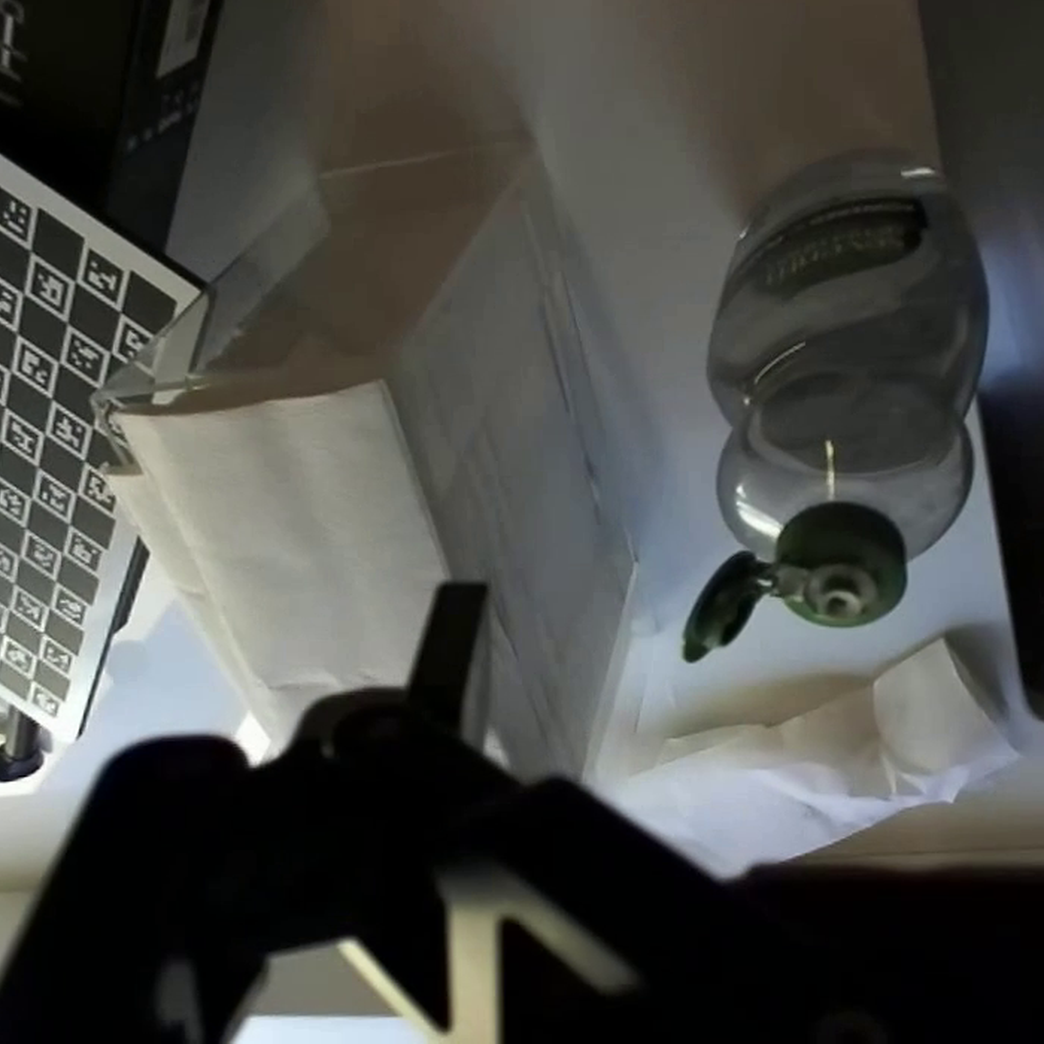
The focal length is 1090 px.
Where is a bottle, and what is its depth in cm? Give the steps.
Position in the image: (855, 307)
Endpoints: (716, 399), (963, 418)
Size in pixels = sqrt((963 - 716)^2 + (418 - 399)^2) = 248 px
True size ≈ 7.0 cm
Depth = focal length * true size / size in pixels = 1090 * 7.0 / 248 = 30.8 cm
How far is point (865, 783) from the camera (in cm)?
55.5
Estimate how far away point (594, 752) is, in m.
0.47
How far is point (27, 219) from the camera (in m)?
0.39
